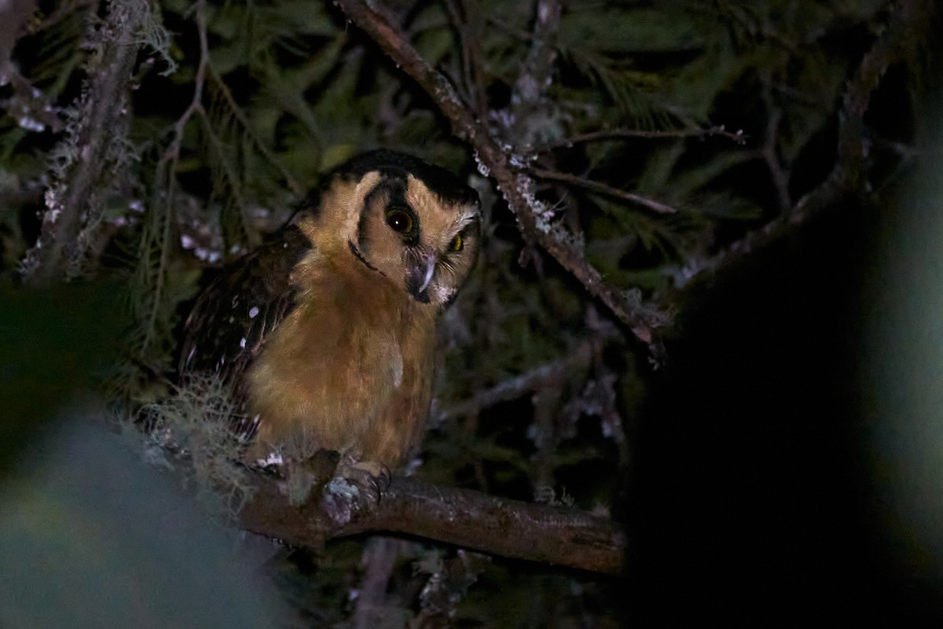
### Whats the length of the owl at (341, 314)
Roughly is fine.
~210 mm

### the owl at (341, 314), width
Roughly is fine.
~130 mm

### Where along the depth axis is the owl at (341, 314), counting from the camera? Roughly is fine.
~883 mm

